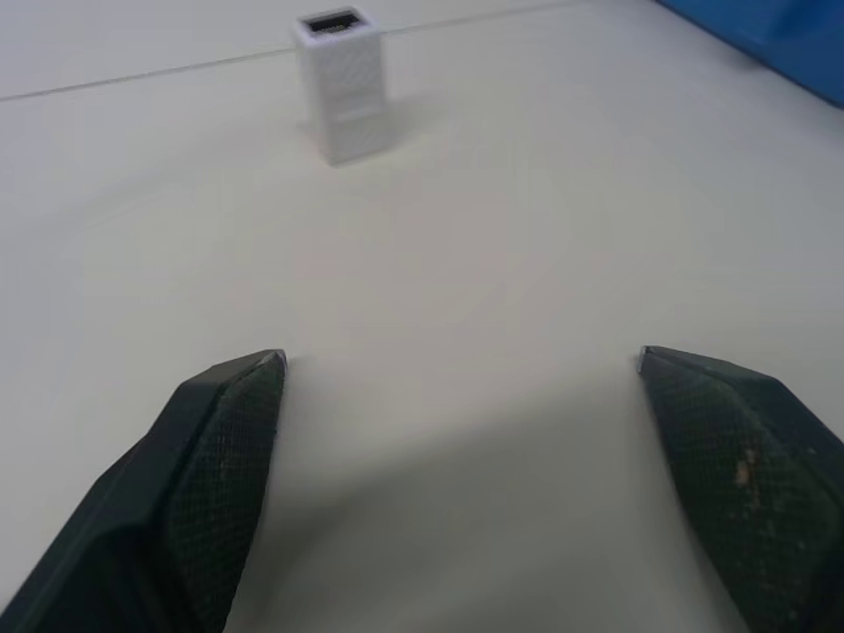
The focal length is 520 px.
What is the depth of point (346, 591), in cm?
8.0
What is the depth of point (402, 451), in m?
0.093
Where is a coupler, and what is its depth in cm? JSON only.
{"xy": [343, 81], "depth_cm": 12.9}
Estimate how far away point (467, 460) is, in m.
0.092
